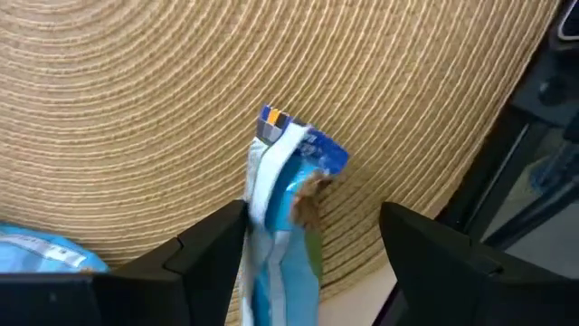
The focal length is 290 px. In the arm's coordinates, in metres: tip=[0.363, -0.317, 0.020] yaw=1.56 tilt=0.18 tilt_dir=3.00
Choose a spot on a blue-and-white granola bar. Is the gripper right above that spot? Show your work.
Blue-and-white granola bar: at (288, 194)
Spot straight below the gripper: (318, 216)
Offset right in the picture ≈ -0.012 m
Offset up in the picture ≈ 0.011 m
Picture right, in the arm's axes = (cos(yaw), sin(yaw)) = (cos(1.56), sin(1.56)) = (0.011, 1.000)
Picture up, in the arm's axes = (-sin(yaw), cos(yaw)) = (-1.000, 0.011)
Move = offset right · picture right + offset up · picture up = -0.012 · (0.011, 1.000) + 0.011 · (-1.000, 0.011) = (-0.011, -0.012) m
Target = tip + move = (0.363, -0.317) + (-0.011, -0.012) = (0.352, -0.329) m
Distance to move = √((-0.011)² + (-0.012)²) = 0.016 m
Lined up (within 0.02 m)? 0.016 < 0.02, so yes
